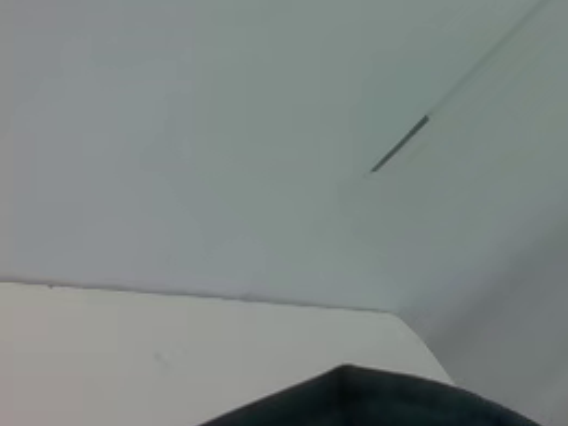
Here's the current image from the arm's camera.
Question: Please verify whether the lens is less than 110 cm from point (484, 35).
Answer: yes

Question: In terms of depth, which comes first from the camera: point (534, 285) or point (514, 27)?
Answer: point (514, 27)

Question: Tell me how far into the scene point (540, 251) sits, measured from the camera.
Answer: 101.4 cm

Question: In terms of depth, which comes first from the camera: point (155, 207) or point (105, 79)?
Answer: point (105, 79)

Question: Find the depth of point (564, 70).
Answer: 75.8 cm

